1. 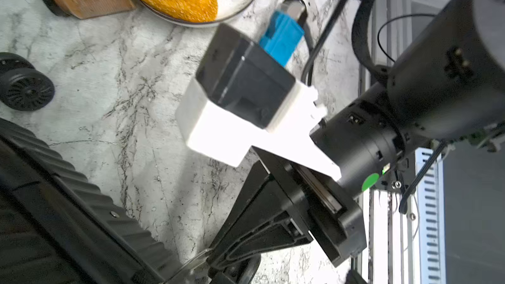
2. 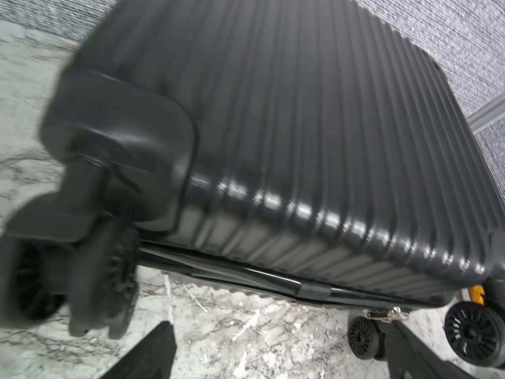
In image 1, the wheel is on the left.
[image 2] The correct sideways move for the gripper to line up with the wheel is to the right.
